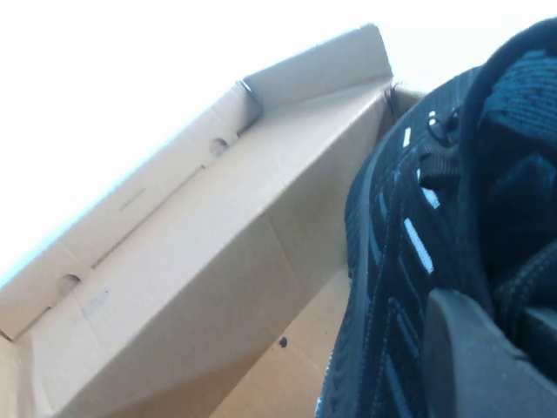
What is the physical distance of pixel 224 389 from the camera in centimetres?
36.8

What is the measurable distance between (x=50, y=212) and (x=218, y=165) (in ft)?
0.488

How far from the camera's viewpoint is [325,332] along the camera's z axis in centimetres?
38.5

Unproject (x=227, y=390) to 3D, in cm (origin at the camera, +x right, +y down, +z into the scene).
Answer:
(-3.3, 11.9, 37.0)

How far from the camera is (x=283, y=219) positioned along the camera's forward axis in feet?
1.170

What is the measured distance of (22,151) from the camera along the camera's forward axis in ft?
1.353

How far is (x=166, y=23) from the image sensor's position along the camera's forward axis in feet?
1.513

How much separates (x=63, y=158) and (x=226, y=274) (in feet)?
0.665

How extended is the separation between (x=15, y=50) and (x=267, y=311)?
25.7cm

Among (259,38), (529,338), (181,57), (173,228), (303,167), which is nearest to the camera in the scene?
(529,338)

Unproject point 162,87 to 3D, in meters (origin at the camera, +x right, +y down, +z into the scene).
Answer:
(-0.104, -0.122, 0.485)

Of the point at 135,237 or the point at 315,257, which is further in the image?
the point at 135,237

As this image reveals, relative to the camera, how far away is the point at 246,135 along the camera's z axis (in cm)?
50.2

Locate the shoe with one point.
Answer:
(399, 260)

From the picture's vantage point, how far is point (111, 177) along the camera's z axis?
0.483 meters

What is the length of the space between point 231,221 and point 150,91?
0.194 metres

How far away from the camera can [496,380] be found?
79 millimetres

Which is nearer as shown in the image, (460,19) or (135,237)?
(135,237)
